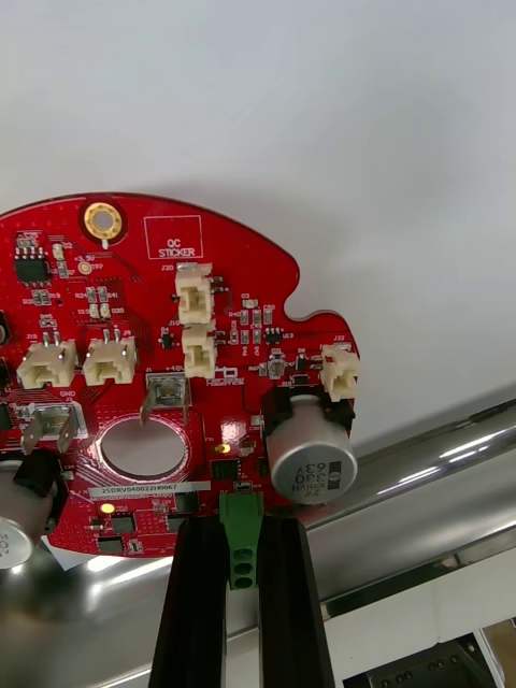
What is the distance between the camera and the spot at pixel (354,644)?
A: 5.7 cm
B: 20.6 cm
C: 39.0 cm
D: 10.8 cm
B
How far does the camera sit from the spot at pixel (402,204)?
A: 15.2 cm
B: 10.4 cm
B
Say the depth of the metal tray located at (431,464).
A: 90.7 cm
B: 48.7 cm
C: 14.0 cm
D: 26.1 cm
C
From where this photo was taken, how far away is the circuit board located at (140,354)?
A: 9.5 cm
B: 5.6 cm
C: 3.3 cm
A
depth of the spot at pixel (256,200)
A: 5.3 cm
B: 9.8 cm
B
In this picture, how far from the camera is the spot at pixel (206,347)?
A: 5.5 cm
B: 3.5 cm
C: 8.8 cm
C
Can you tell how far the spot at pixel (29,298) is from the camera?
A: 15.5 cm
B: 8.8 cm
B
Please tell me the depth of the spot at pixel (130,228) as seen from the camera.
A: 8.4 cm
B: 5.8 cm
A
